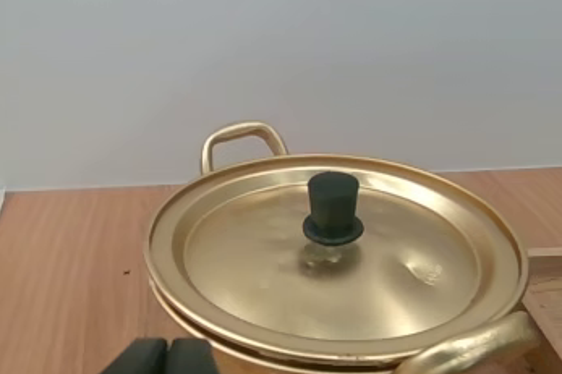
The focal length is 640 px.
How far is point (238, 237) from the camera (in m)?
0.30
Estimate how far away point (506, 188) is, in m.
0.48
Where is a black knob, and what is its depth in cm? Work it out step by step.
Location: (332, 209)
Edges: (332, 172), (332, 245)
Apparent size = 245 - 172 = 73 px
Real size ≈ 3.2 cm
Depth = focal length × real size / apparent size = 640 × 3.2 / 73 = 28.1 cm
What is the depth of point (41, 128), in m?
0.47
